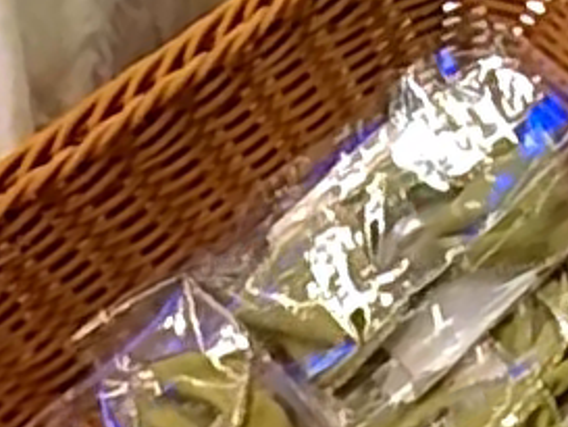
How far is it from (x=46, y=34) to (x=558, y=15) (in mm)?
150

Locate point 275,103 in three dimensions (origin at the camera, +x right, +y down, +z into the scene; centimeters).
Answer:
(-0.2, -3.2, 35.9)

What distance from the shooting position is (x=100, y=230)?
1.152ft

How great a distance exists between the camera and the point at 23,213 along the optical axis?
337mm

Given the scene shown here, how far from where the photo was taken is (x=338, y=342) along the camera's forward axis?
33.6cm

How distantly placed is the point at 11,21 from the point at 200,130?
0.058 meters

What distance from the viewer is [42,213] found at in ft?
1.115

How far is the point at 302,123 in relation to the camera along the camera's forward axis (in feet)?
1.202

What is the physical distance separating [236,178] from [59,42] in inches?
2.54

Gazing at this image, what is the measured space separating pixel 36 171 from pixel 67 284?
3.7cm

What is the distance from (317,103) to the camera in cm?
36.6

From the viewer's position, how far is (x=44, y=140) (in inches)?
13.24

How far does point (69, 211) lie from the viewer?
34.3cm

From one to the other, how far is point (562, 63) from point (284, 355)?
0.125 m

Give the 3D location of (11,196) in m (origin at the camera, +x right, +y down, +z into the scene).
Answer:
(-0.071, -0.004, 0.333)

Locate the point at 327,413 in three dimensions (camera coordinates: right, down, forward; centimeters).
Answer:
(1.2, 5.6, 34.0)

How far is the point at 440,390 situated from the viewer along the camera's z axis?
0.337m
